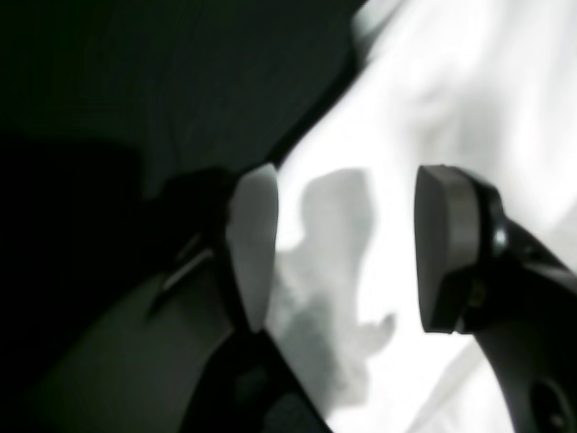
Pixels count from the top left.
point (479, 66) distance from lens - 17.5 centimetres
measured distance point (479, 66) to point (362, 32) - 5.9 centimetres
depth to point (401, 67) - 17.1 centimetres
